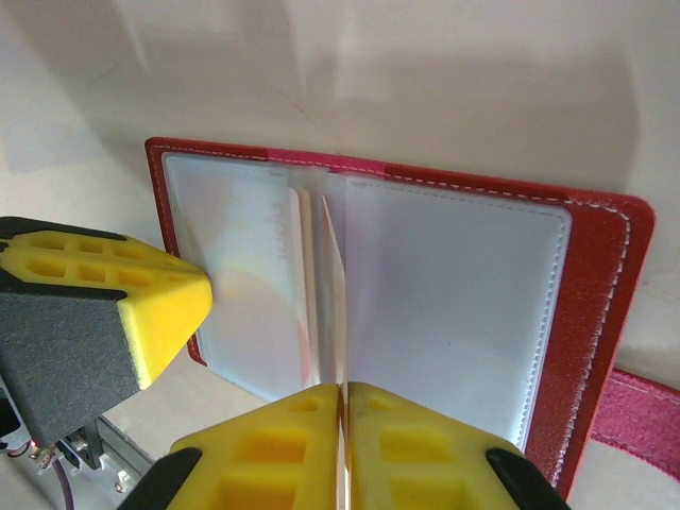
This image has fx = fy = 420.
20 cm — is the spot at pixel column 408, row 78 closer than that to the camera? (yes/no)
Yes

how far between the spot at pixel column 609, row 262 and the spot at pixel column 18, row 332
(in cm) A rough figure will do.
My estimate is 15 cm.

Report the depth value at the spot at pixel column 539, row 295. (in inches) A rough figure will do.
It's roughly 4 in from the lens.

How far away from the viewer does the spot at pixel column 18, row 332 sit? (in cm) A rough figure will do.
Its depth is about 11 cm.

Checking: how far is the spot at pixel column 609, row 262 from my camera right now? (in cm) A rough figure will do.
The camera is 9 cm from the spot at pixel column 609, row 262.

